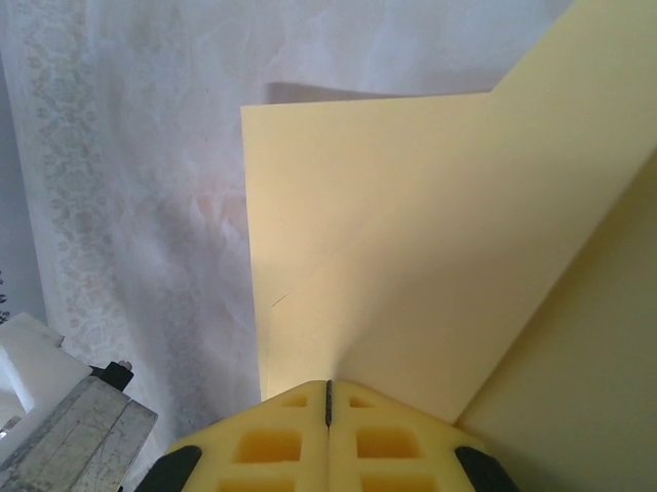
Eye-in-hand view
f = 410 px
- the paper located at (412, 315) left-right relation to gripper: Right
